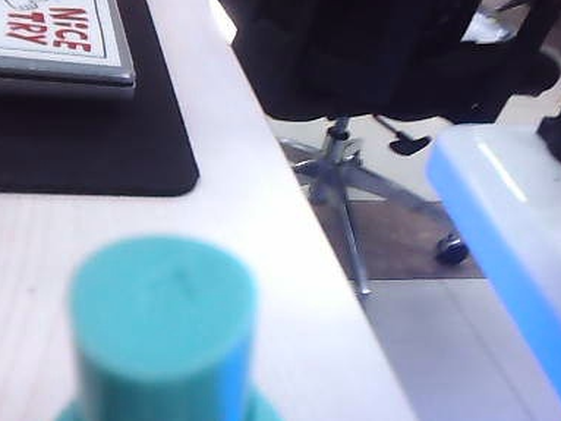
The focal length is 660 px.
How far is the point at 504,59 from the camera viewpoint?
105.1 centimetres

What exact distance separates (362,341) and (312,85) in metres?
0.853

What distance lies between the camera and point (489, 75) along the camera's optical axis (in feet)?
3.495

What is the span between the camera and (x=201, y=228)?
24.7cm

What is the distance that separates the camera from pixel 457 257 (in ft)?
4.661

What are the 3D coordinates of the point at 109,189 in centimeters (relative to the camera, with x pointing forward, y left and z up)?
(25.0, 6.5, 0.8)

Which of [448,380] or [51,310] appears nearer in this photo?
[51,310]

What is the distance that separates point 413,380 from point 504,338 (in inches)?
9.53

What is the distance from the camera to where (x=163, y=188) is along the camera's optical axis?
0.257m

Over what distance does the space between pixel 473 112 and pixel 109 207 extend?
37.01 inches

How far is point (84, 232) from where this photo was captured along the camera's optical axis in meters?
0.230

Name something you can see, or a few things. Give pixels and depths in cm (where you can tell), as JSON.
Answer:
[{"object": "teal nozzle", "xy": [164, 349]}, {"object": "office chair", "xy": [358, 5], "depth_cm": 96.9}]

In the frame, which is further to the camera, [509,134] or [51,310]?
[509,134]

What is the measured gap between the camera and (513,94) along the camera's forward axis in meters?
1.123

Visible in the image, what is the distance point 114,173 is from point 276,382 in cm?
11.0

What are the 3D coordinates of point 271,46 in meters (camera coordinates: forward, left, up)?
(1.044, 0.014, 0.251)

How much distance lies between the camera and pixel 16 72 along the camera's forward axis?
26.9 cm

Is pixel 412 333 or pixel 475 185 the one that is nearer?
pixel 475 185
